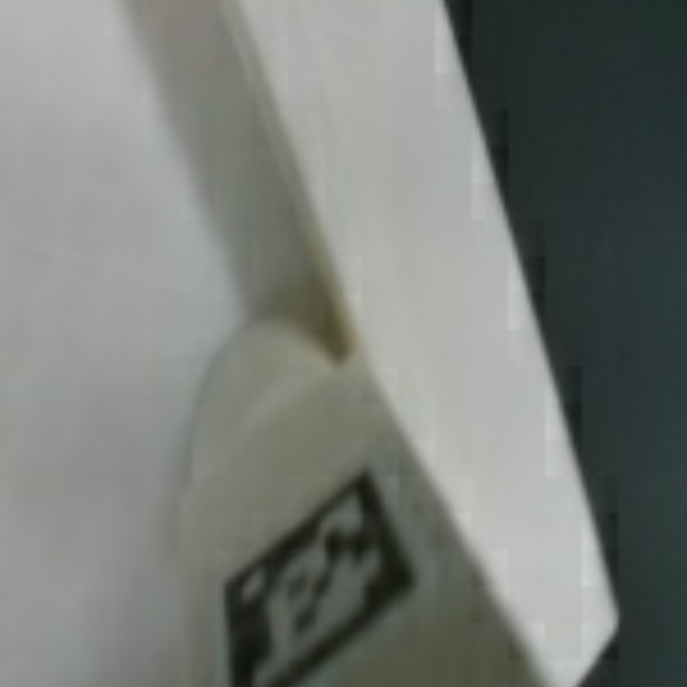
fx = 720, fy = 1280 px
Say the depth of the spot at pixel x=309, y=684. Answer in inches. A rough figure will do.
3 inches
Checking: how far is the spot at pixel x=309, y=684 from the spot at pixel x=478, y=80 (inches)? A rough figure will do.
4 inches
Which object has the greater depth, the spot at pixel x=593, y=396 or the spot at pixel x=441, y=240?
the spot at pixel x=593, y=396
